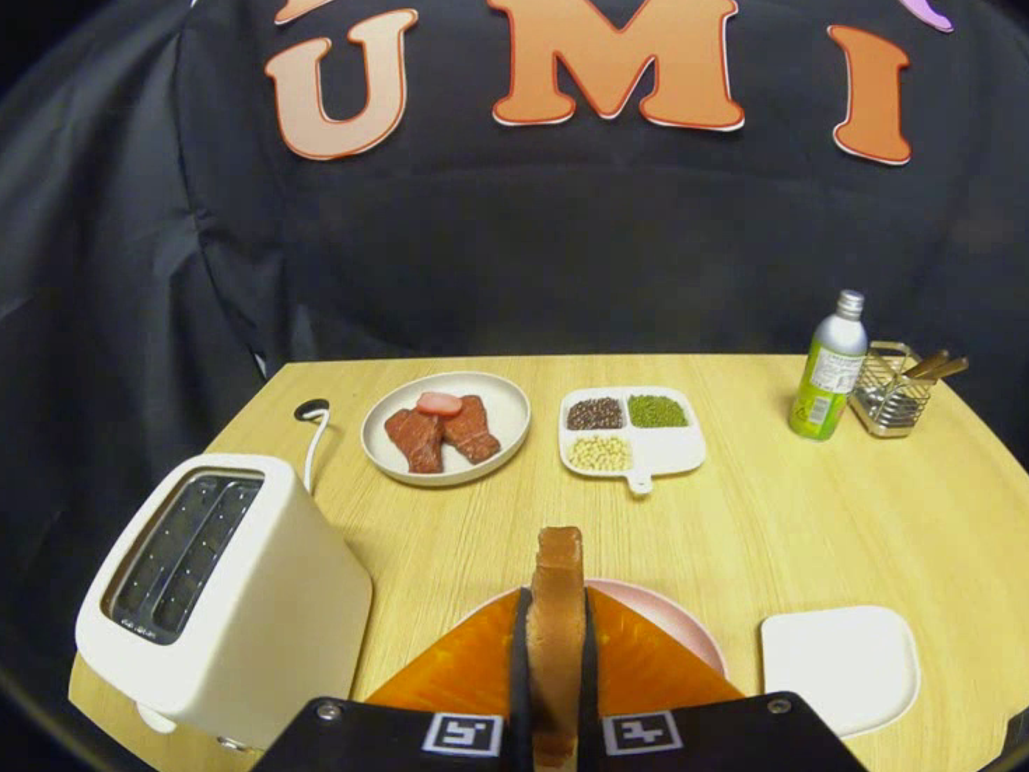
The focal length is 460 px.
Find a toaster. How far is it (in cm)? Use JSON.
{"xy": [223, 617], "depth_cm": 14.8}
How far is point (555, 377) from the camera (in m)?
0.646
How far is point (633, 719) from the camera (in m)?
0.064
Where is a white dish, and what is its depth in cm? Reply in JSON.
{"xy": [839, 652], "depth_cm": 24.9}
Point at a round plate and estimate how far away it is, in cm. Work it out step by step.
Position in the image: (465, 383)
Edge pixels: (365, 452), (530, 405)
Size in pixels = √((530 - 365)² + (452 - 405)²) = 172 px
Physical size ≈ 20.4 cm
Depth = focal length × physical size / size in pixels = 460 × 20.4 / 172 = 54.6 cm
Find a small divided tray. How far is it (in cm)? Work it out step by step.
Position in the image: (664, 446)
Edge pixels: (559, 440), (703, 440)
Size in pixels = 703 - 559 = 144 px
Physical size ≈ 16.0 cm
Depth = focal length × physical size / size in pixels = 460 × 16.0 / 144 = 51.1 cm
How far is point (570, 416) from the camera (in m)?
0.536
